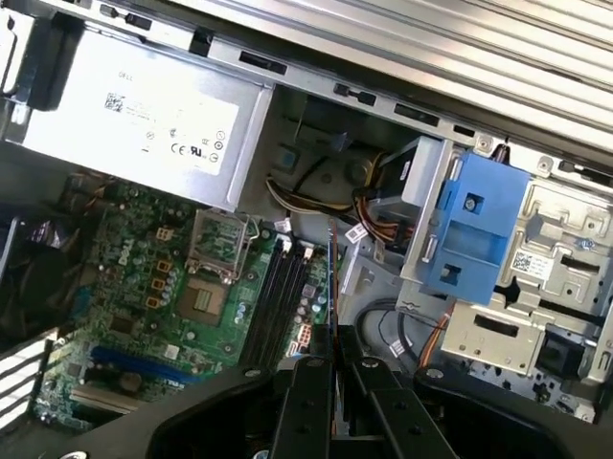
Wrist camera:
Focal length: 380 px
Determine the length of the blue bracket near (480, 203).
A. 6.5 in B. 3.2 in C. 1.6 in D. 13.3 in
B
